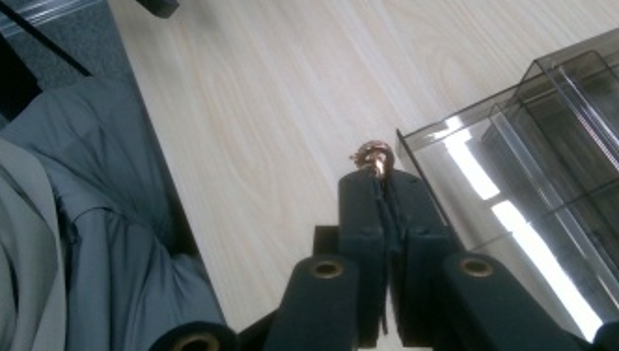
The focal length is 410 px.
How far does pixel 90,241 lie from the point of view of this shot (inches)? 13.0 in.
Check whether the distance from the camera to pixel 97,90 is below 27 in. Yes.
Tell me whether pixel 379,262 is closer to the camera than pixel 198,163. Yes.
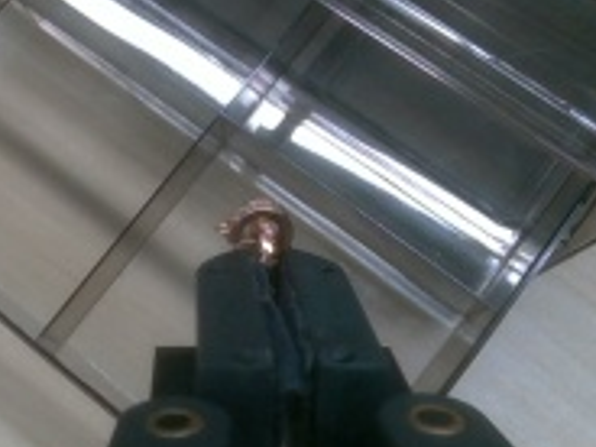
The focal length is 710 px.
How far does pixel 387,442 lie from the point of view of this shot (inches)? 2.7 in.
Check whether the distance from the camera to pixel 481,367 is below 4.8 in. No.
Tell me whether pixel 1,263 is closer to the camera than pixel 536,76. No.
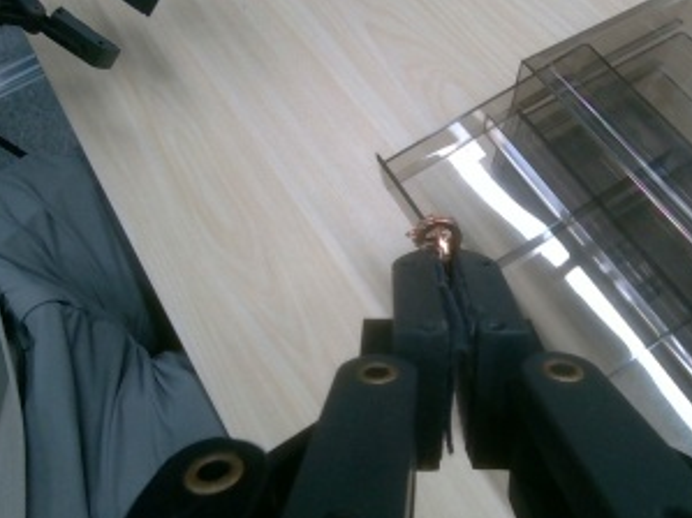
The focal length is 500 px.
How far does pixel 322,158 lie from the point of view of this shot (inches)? 14.5 in.
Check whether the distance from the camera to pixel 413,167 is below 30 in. Yes.
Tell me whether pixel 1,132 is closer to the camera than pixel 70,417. No.
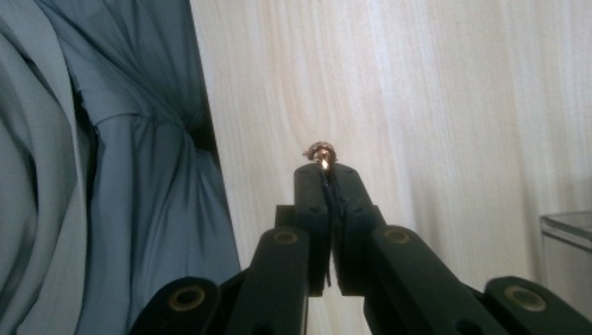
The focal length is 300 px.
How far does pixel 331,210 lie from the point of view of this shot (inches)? 3.4 in.
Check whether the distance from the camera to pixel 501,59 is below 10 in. Yes.
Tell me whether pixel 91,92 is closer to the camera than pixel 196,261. Yes.
